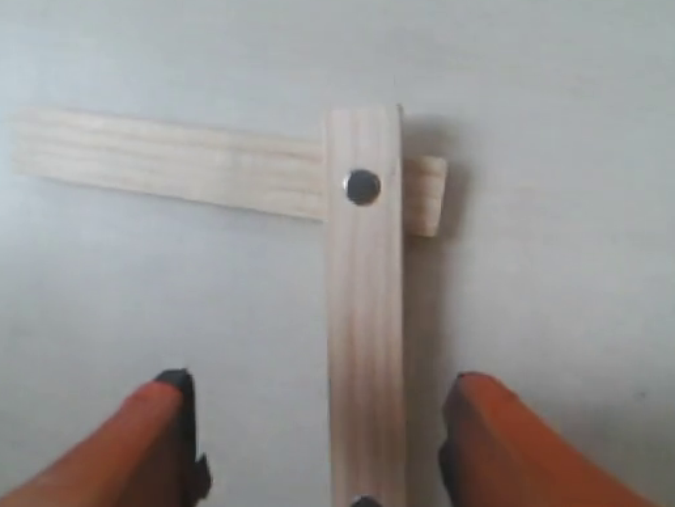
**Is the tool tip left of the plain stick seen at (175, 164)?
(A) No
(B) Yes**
A

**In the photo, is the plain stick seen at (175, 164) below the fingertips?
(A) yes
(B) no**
B

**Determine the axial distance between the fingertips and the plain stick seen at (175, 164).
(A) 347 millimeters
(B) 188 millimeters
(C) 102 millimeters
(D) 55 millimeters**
D

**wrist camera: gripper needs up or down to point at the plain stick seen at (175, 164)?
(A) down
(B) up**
B

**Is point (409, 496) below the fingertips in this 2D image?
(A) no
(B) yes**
B

